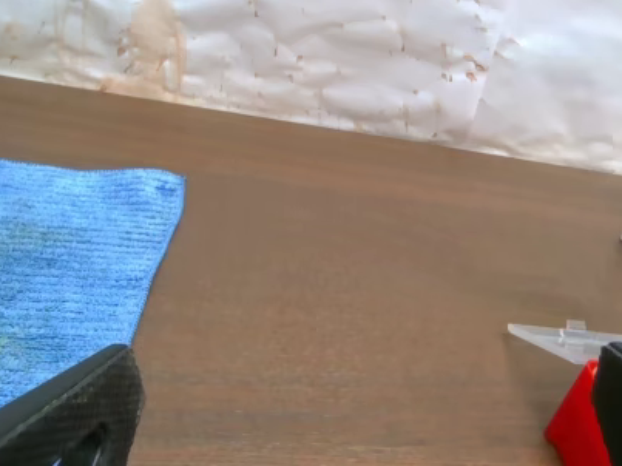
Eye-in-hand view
Compared with the jaws, the cloth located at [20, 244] is off to the left.
The remaining forward travel before the fingers are even with the cloth is 19.6 cm.
